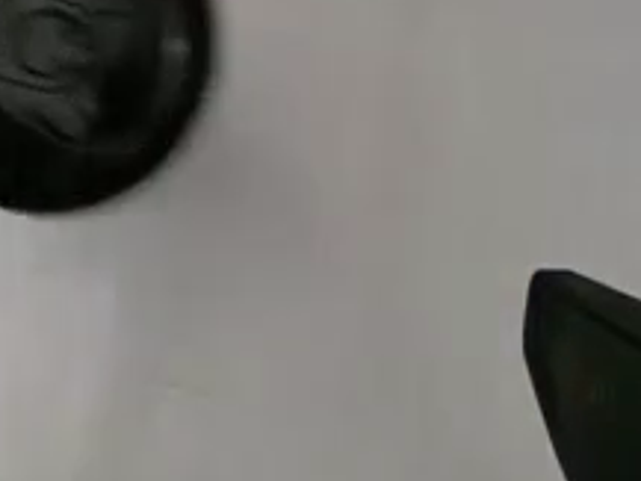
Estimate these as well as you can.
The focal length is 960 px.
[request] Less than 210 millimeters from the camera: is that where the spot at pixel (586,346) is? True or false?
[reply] True.
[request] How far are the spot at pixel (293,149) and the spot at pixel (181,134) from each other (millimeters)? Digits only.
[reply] 162
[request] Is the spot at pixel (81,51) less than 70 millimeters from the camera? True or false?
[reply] False.
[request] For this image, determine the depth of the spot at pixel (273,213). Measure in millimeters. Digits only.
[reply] 309
